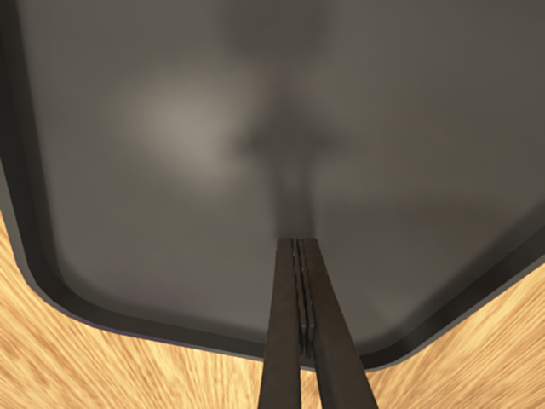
Q1. how far forward along the gripper's axis is pixel x=517, y=294 relative to the finger tips
Tell me briefly.
A1. Close to 0.2 inches.

Q2. State the lateral offset of the tray at x=266, y=149 with respect to the gripper tips. Tell me briefly.
A2. For the tray at x=266, y=149: 0.5 inches left.

Q3. Check the distance from my fingertips to pixel x=120, y=361. Answer in a sentence.
A3. Pixel x=120, y=361 is 6.9 inches away.

Q4. how far from pixel x=4, y=378 are the gripper tips right now
Tell me briefly.
A4. 11.1 inches.

Q5. Need the left-right offset of pixel x=517, y=294 wrt the fingertips. Tell me briefly.
A5. 5.0 inches right.

